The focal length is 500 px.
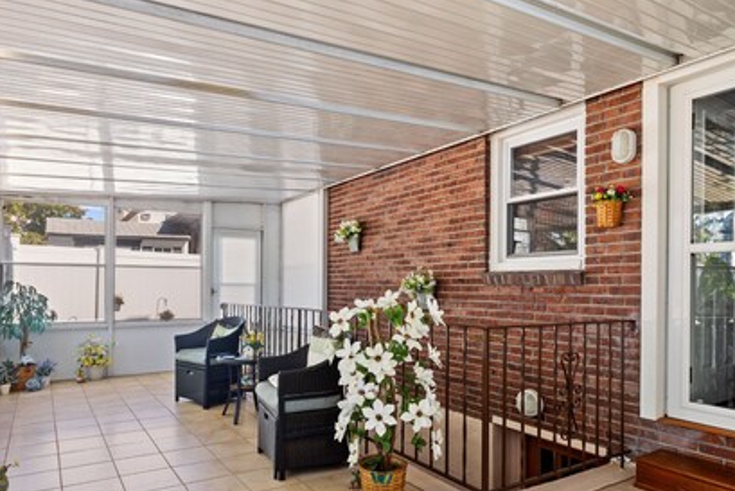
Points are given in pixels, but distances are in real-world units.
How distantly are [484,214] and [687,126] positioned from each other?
5.12ft

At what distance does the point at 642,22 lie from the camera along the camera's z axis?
105 inches

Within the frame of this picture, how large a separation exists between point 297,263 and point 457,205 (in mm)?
3161

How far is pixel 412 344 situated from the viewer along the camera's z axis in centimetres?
266

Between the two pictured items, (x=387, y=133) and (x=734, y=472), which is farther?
(x=387, y=133)

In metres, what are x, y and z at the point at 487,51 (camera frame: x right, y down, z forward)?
(0.64, -1.06, 2.91)

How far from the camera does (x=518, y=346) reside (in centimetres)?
399

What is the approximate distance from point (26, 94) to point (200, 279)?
4.25 metres

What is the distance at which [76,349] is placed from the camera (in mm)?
6140

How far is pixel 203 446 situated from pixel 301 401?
1.09 m

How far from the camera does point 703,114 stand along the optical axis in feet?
10.7

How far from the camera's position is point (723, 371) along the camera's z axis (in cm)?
309

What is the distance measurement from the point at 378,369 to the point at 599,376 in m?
1.63

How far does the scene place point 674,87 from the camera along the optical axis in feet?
10.9

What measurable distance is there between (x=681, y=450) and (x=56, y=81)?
4.41 meters

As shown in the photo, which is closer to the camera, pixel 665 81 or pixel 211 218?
pixel 665 81

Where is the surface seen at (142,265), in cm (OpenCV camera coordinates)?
(-321, 29, 676)

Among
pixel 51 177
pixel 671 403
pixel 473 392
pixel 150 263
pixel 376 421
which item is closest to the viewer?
pixel 376 421

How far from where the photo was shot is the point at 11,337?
5.59 m

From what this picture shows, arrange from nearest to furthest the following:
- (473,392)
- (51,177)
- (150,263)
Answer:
1. (473,392)
2. (51,177)
3. (150,263)

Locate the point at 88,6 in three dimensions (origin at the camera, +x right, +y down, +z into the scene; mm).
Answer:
(-1276, -1078, 2236)

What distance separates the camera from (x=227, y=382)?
16.1 feet

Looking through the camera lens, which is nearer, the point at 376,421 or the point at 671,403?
the point at 376,421
